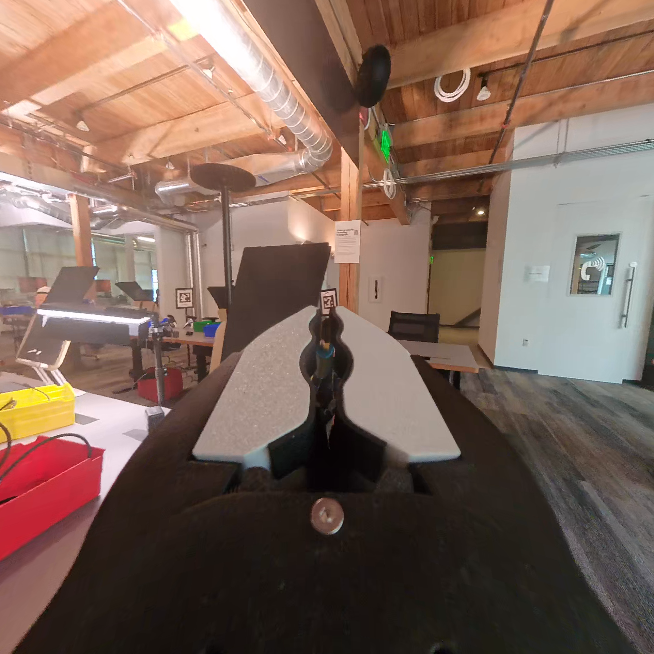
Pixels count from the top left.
> What is the Euclidean distance between the yellow bin @ (39, 410) and the white table @ (117, 432)?
A. 0.25 metres
B. 0.37 metres
C. 0.11 metres
D. 0.16 metres
A
> How far back from the lens is the red bin @ (53, 484)?
A. 0.51 metres
B. 0.25 metres
A
> Is the black panel @ (276, 283) in excess of 1 metre from the lens?
A. No
B. Yes
A
> camera-to-surface at (124, 286) minus camera-to-yellow bin @ (39, 410)?
A. 3.92 metres
B. 1.92 metres
C. 16.40 metres
D. 8.02 metres
B
> How far from the camera would you say the surface at (111, 62) is?
A. 2.32 metres
B. 4.88 metres
C. 10.27 metres
D. 21.61 metres
A
> Depth estimate for the white table @ (117, 432), please.
A. 0.11 metres
B. 0.44 metres
C. 0.89 metres
D. 0.22 metres
C
> Estimate the camera's range to the surface at (300, 1).
A. 3.37 metres
B. 1.55 metres
B
> depth from camera for the surface at (31, 559)
A. 0.46 metres
B. 0.25 metres
A
